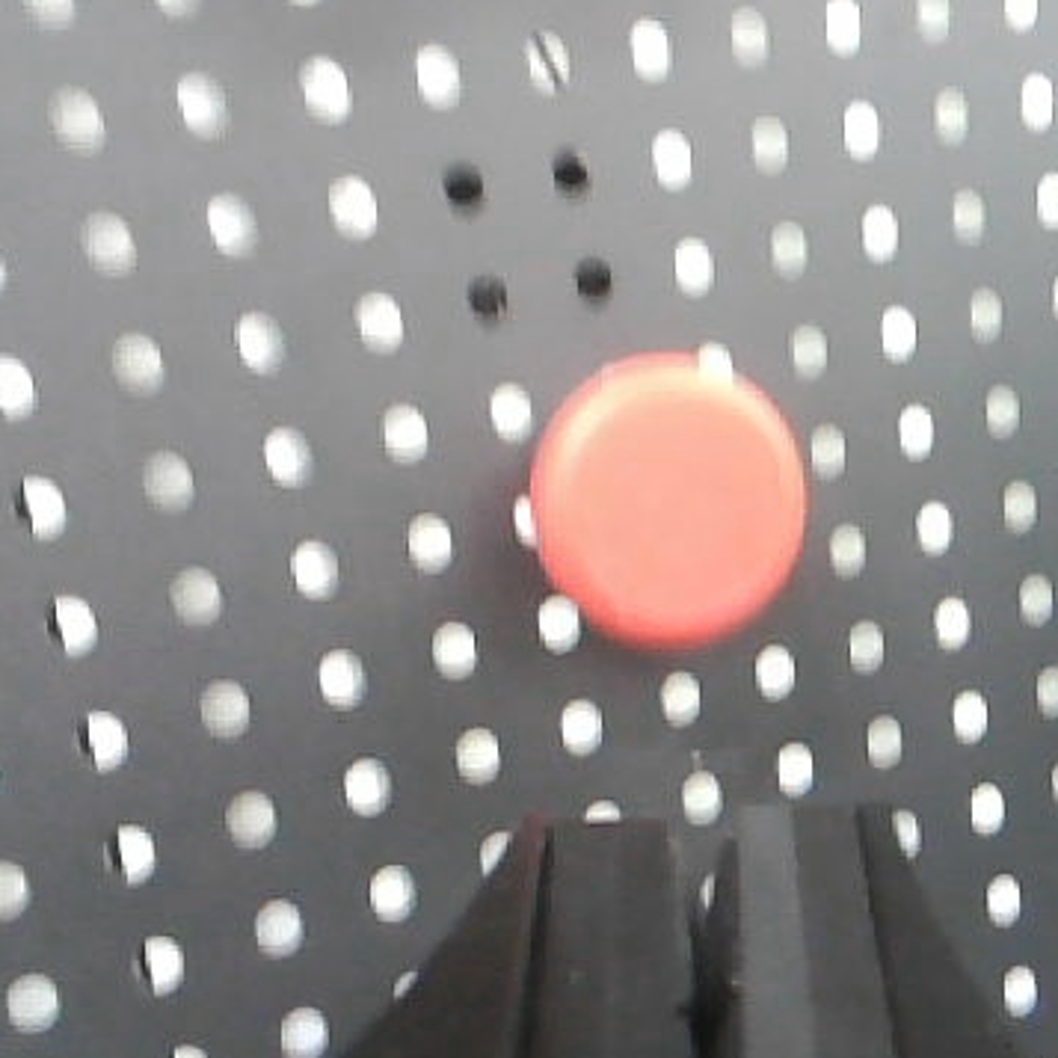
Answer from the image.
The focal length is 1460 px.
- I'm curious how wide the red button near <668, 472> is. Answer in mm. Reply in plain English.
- To fit around the red button near <668, 472>, the fingers should spread 38 millimetres.
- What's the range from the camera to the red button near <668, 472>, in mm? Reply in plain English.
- Seen from the camera, the red button near <668, 472> lies at a depth of 201 millimetres.
